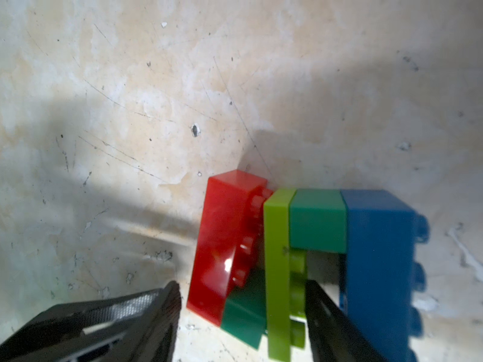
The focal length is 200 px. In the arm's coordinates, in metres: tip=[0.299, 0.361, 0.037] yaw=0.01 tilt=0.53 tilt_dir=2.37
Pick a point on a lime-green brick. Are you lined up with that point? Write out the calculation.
Lime-green brick: at (277, 266)
Where the gripper would land: (237, 291)
Offset right in the image ≈ 0.019 m
Offset up in the image ≈ 0.019 m
Image right, in the arm's axes = (cos(yaw), sin(yaw)) = (cos(0.01), sin(0.01)) = (1.000, 0.010)
Image up, in the arm's axes = (-sin(yaw), cos(yaw)) = (-0.010, 1.000)
Move = offset right * image right + offset up * image up = 0.019 * (1.000, 0.010) + 0.019 * (-0.010, 1.000) = (0.019, 0.019) m
Target = tip + move = (0.299, 0.361) + (0.019, 0.019) = (0.318, 0.380) m
Length of the move = sqrt(0.019^2 + 0.019^2) = 0.027 m
Lined up (within 0.02 m)? 0.027 >= 0.02, so no
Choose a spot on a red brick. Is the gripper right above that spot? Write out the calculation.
Red brick: at (219, 244)
Where the gripper would land: (237, 291)
Offset right in the image ≈ -0.007 m
Offset up in the image ≈ 0.022 m
Image right, in the arm's axes = (cos(yaw), sin(yaw)) = (cos(0.01), sin(0.01)) = (1.000, 0.010)
Image up, in the arm's axes = (-sin(yaw), cos(yaw)) = (-0.010, 1.000)
Move = offset right * image right + offset up * image up = -0.007 * (1.000, 0.010) + 0.022 * (-0.010, 1.000) = (-0.007, 0.022) m
Target = tip + move = (0.299, 0.361) + (-0.007, 0.022) = (0.292, 0.383) m
Length of the move = sqrt((-0.007)^2 + 0.022^2) = 0.023 m
Lined up (within 0.02 m)? 0.023 >= 0.02, so no
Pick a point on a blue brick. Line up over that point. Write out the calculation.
Blue brick: at (382, 266)
Where the gripper would land: (237, 291)
Offset right in the image ≈ 0.053 m
Offset up in the image ≈ 0.026 m
Image right, in the arm's axes = (cos(yaw), sin(yaw)) = (cos(0.01), sin(0.01)) = (1.000, 0.010)
Image up, in the arm's axes = (-sin(yaw), cos(yaw)) = (-0.010, 1.000)
Move = offset right * image right + offset up * image up = 0.053 * (1.000, 0.010) + 0.026 * (-0.010, 1.000) = (0.053, 0.027) m
Target = tip + move = (0.299, 0.361) + (0.053, 0.027) = (0.352, 0.388) m
Length of the move = sqrt(0.053^2 + 0.027^2) = 0.059 m
Lined up before moving (within 0.02 m)? 0.059 >= 0.02, so no
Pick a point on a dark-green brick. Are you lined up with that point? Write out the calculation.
Dark-green brick: at (318, 219)
Where the gripper would land: (237, 291)
Offset right in the image ≈ 0.033 m
Offset up in the image ≈ 0.038 m
Image right, in the arm's axes = (cos(yaw), sin(yaw)) = (cos(0.01), sin(0.01)) = (1.000, 0.010)
Image up, in the arm's axes = (-sin(yaw), cos(yaw)) = (-0.010, 1.000)
Move = offset right * image right + offset up * image up = 0.033 * (1.000, 0.010) + 0.038 * (-0.010, 1.000) = (0.033, 0.038) m
Target = tip + move = (0.299, 0.361) + (0.033, 0.038) = (0.332, 0.399) m
Length of the move = sqrt(0.033^2 + 0.038^2) = 0.050 m
Lined up (within 0.02 m)? 0.050 >= 0.02, so no
